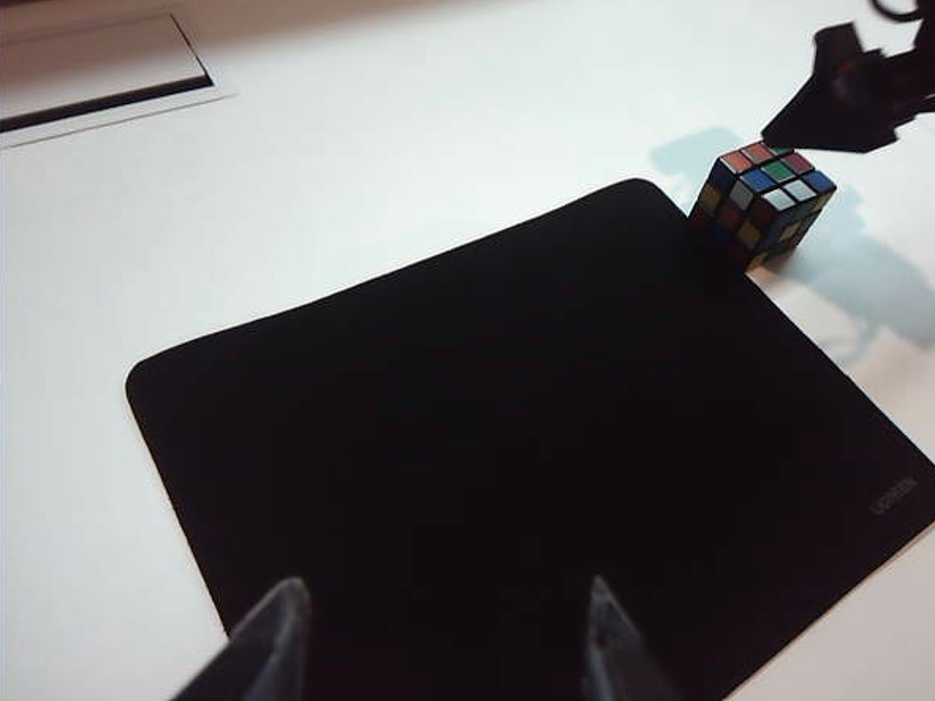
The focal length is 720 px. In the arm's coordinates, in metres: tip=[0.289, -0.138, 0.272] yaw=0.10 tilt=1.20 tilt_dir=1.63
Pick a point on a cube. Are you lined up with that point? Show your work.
Cube: pixel (763, 195)
Where the gripper would land if lowered straight down: below the picture
Error right in the picture: about 0.178 m
Error up in the picture: about 0.316 m
Picture right, in the arm's axes = (cos(yaw), sin(yaw)) = (cos(0.10), sin(0.10)) = (0.995, 0.100)
Picture up, in the arm's axes = (-sin(yaw), cos(yaw)) = (-0.100, 0.995)
Move = error right * picture right + error up * picture up = 0.178 * (0.995, 0.100) + 0.316 * (-0.100, 0.995) = (0.146, 0.332) m
Target = tip + move = (0.289, -0.138) + (0.146, 0.332) = (0.435, 0.194) m
Length of the move = sqrt(0.146^2 + 0.332^2) = 0.363 m
Lined up (within 0.02 m)? 0.363 >= 0.02, so no
